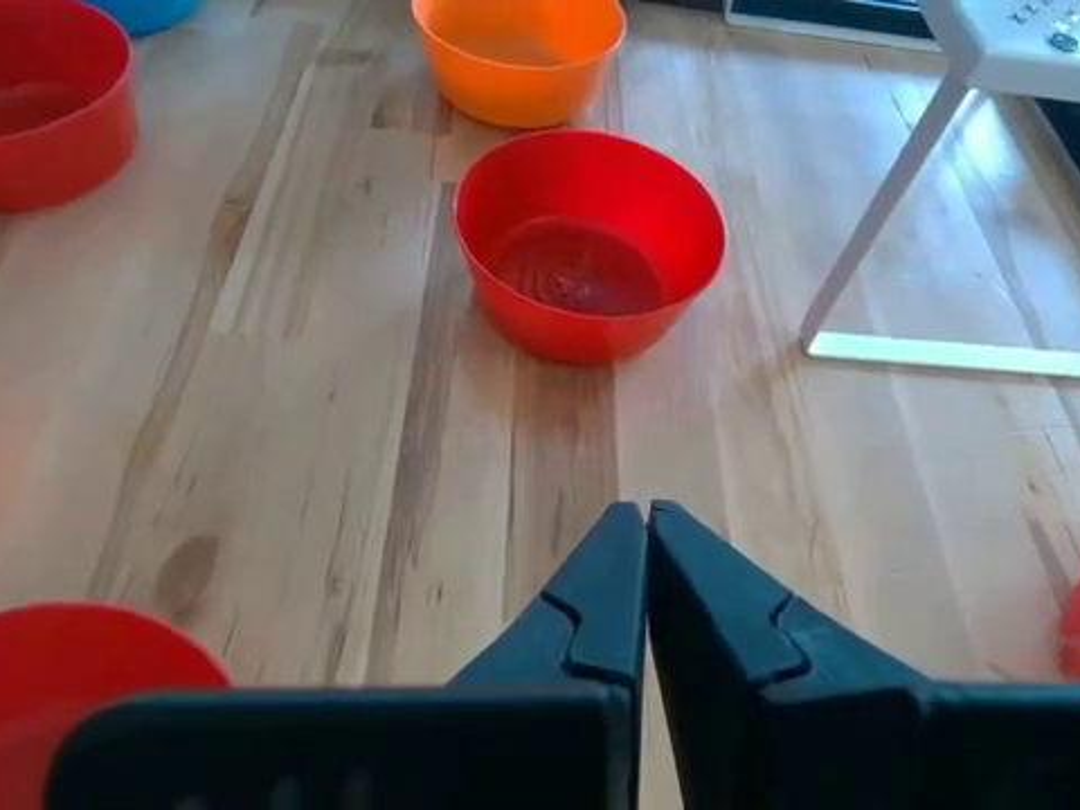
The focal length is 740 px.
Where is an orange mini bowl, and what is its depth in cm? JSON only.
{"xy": [514, 75], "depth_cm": 37.6}
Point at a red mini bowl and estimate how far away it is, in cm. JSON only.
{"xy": [590, 221], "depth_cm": 37.3}
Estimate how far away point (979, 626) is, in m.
0.28
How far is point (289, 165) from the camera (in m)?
0.38
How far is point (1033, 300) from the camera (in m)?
0.40
